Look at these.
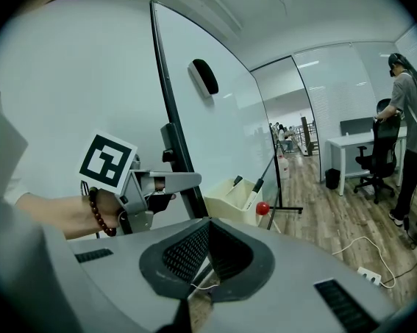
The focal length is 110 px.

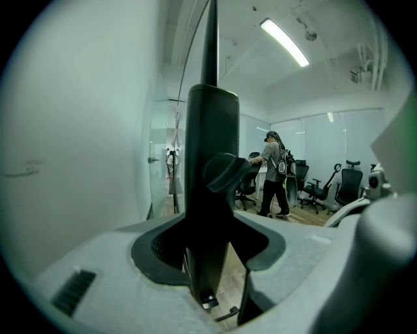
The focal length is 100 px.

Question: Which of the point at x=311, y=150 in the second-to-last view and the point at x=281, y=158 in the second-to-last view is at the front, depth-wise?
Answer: The point at x=281, y=158 in the second-to-last view.

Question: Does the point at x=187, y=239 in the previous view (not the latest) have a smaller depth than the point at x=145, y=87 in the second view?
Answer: Yes.

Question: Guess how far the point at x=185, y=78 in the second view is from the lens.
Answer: 2.0 meters.

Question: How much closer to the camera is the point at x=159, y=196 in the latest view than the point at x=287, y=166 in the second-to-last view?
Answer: 0.6 meters.

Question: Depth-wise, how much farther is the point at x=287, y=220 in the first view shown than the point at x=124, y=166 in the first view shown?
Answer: 1.0 meters.

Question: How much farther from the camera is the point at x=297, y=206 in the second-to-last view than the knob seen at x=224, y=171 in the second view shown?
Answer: 1.3 meters.

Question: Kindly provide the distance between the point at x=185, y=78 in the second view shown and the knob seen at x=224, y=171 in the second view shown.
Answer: 3.0 meters.

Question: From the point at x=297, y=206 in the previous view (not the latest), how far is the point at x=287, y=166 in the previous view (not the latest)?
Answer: 1.2 meters.

